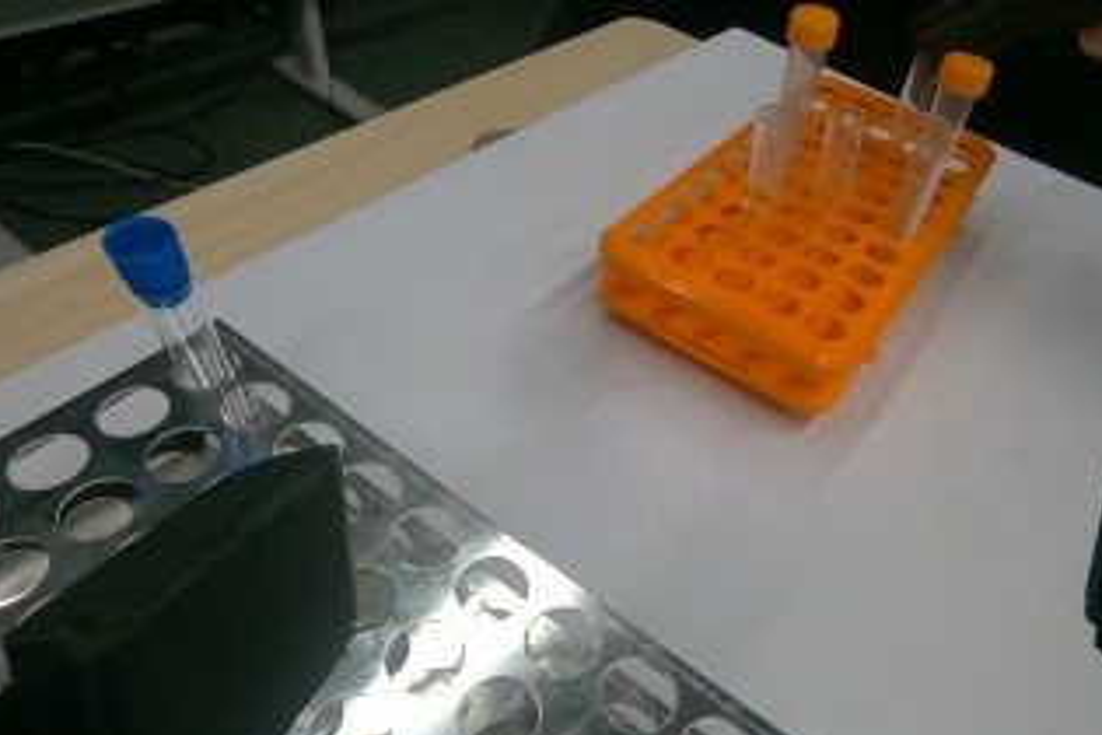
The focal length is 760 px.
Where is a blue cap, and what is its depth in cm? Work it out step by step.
Pixel: (141, 246)
Opposite edges: (132, 220), (164, 305)
Size in pixels = sqrt((164 - 132)^2 + (305 - 220)^2) = 91 px
True size: about 2.2 cm
Distance from the camera = focal length * true size / size in pixels = 760 * 2.2 / 91 = 18.4 cm
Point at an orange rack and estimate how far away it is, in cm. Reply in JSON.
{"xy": [771, 288], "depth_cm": 33.2}
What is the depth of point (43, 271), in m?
0.377
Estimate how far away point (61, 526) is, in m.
0.192
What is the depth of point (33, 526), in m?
0.190
